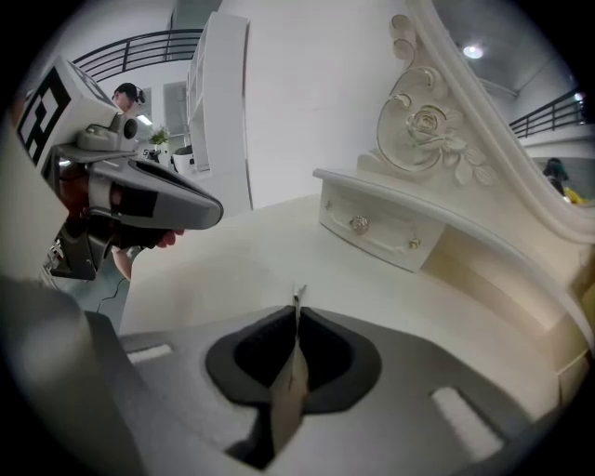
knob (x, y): (358, 223)
